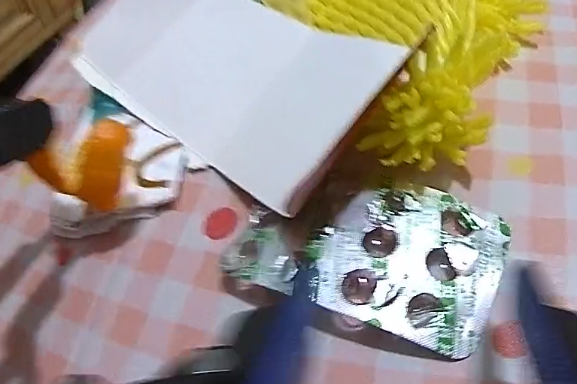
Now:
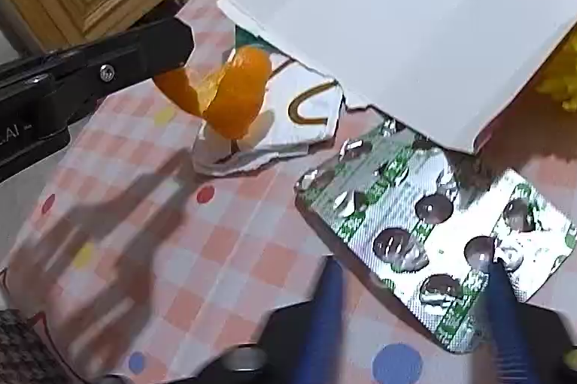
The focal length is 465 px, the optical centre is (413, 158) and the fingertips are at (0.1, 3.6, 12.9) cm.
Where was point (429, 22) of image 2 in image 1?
[265, 80]
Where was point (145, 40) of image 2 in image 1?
[5, 125]
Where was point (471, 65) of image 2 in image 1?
[297, 124]
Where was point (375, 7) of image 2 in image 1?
[216, 66]
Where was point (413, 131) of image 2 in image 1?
[244, 192]
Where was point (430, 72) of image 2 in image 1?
[261, 132]
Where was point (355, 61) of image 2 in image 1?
[197, 122]
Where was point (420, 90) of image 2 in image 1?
[251, 150]
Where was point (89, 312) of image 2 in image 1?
out of view
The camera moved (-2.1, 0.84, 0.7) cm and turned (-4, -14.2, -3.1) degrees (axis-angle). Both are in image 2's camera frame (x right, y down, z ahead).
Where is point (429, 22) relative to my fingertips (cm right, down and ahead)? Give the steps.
Match in image 1: (265, 80)
Lens distortion: too large to triangulate
Depth by eye ≈ 20.1 cm
Right of the camera = (x - centre x) * depth / focal length = (429 - 413) * 20.1 / 465 = 0.7 cm
Down from the camera = (y - centre y) * depth / focal length = (22 - 158) * 20.1 / 465 = -5.9 cm
From the fingertips = (right, down, depth) - fingertips = (0.7, -5.9, 20.1) - (0.1, 3.6, 12.9) = (0.6, -9.5, 7.2) cm
Would closing now pinch that exact spot? no
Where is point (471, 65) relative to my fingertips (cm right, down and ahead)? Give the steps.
Match in image 1: (297, 124)
Lens distortion: small
With the camera's turn undone = (297, 124) rotated by (4, 14.2, 3.1) degrees = (417, 89)
Parallax in x = 417 - 471 = -54 px
Pixels from centre = 417 - 413 = 4 px
Depth = (focal length * move right - pixels from centre * move ahead) / parallax = (465 * (-2.1) - 4 * 0.7) / (-54) = (-976.5 - 2.8) / (-54) = -979.3 / (-54) = 18.1 cm
Right of the camera = (x - centre x) * depth / focal length = (471 - 413) * 18.1 / 465 = 2.3 cm
Down from the camera = (y - centre y) * depth / focal length = (65 - 158) * 18.1 / 465 = -3.6 cm
From the fingertips = (right, down, depth) - fingertips = (2.3, -3.6, 18.1) - (0.1, 3.6, 12.9) = (2.2, -7.2, 5.2) cm
Would closing now pinch that exact spot? no
